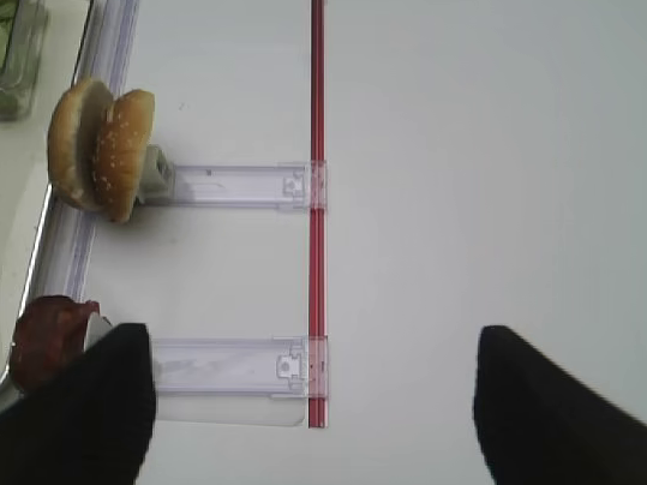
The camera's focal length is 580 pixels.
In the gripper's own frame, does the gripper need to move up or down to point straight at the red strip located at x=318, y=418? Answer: down
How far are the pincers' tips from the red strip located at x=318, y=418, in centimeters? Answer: 26.3cm
